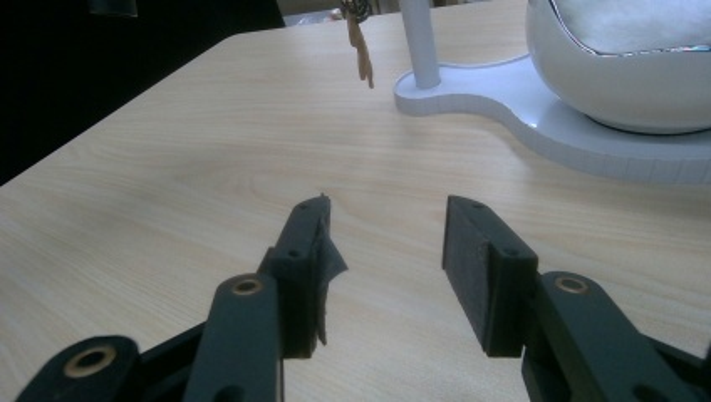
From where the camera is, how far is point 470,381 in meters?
0.139

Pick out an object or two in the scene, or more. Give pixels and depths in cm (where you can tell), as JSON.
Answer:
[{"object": "post", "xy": [416, 42], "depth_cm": 26.9}, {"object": "charm", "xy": [361, 54]}]

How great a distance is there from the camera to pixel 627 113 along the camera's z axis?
6.67 inches

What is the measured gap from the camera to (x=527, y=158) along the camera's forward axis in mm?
218

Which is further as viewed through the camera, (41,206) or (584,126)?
(41,206)

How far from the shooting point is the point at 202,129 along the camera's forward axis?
0.391 metres

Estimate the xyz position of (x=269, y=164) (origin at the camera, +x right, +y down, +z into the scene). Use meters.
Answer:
(-0.070, -0.029, 0.300)

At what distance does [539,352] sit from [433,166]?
0.178 meters

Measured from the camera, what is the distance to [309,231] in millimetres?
84

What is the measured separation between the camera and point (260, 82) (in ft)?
1.455

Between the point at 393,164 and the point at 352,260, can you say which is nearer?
the point at 352,260

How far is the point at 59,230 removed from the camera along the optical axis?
0.321 meters

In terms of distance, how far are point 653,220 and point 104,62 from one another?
104.1 centimetres

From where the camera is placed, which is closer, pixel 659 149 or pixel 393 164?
pixel 659 149

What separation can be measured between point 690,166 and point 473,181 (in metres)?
0.098

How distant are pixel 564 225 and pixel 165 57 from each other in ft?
3.568

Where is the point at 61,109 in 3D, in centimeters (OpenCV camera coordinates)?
(-63.1, -19.6, 77.7)

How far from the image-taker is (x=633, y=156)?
17.8cm
